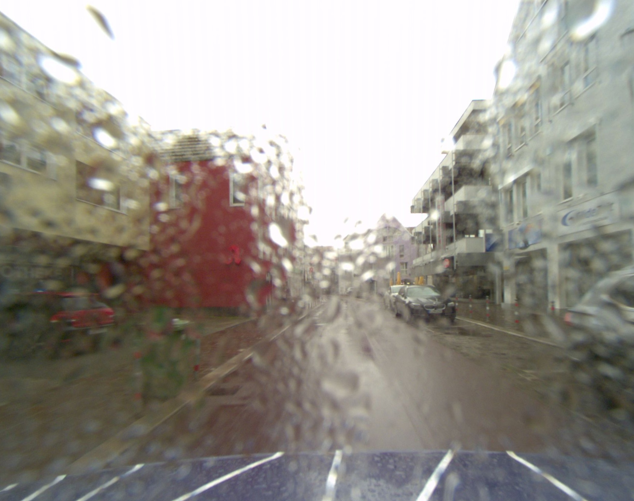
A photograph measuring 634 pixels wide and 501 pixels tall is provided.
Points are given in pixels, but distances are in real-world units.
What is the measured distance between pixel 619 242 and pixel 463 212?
35.6 ft

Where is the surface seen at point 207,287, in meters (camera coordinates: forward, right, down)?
(17.97, -5.73, 2.00)

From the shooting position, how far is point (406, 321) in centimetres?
1278

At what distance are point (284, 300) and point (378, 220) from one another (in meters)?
38.7

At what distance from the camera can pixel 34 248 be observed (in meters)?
12.9

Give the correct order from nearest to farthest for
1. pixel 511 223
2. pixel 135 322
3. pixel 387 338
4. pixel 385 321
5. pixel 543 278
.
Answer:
pixel 387 338
pixel 385 321
pixel 135 322
pixel 511 223
pixel 543 278

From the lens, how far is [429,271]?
28686mm

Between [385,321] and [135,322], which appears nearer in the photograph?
[385,321]

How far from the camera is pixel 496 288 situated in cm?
2129

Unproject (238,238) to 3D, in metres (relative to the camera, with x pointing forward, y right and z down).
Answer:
(17.96, -4.04, -0.58)

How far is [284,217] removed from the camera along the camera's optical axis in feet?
79.2

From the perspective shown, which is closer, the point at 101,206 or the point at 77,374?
the point at 77,374

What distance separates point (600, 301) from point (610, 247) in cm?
1302

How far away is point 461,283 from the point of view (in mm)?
27389

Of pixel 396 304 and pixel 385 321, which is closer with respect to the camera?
pixel 385 321

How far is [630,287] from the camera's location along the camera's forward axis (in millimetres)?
3204

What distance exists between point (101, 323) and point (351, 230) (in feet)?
233

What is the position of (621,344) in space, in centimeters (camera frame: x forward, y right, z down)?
(298, 299, 92)

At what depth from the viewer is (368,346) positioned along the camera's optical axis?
338 inches

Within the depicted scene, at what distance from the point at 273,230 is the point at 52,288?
11237mm

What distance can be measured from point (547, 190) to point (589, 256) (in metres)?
4.09

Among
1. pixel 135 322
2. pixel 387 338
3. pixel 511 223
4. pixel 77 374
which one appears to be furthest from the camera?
pixel 511 223

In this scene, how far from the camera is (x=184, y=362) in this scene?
5085mm
